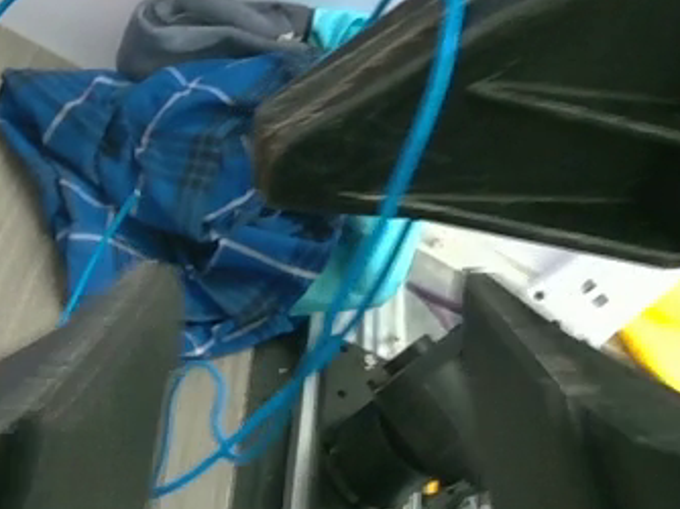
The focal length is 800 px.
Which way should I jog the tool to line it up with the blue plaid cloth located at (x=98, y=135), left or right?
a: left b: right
a

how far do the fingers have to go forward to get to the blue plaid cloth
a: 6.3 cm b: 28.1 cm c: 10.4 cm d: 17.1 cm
b

